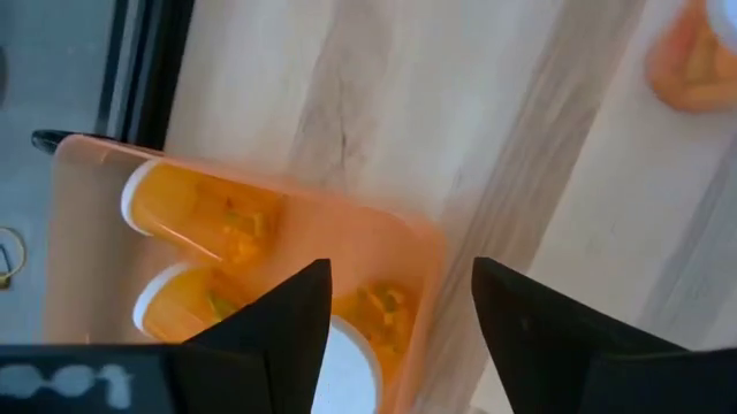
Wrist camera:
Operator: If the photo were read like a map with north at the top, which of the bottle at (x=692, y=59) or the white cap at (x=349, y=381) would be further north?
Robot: the bottle
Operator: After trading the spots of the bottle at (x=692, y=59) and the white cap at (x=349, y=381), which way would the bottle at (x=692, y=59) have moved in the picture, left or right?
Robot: left
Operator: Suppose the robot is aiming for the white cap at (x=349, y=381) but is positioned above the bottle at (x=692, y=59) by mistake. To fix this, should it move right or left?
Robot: left
